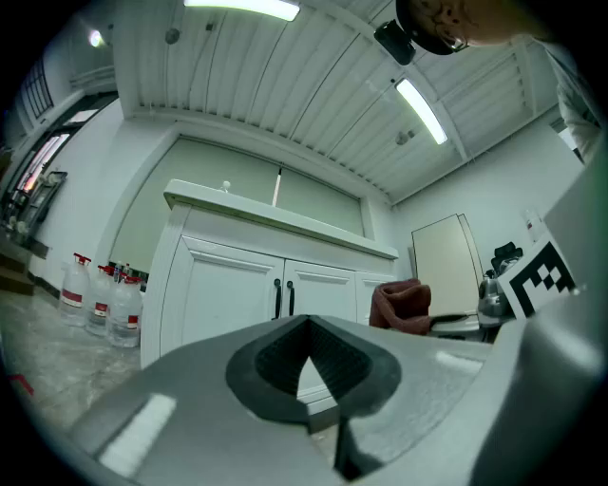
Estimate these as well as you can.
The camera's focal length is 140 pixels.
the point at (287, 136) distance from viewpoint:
1.98 metres.
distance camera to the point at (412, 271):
2.36 metres.
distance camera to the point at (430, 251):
1.99 metres.
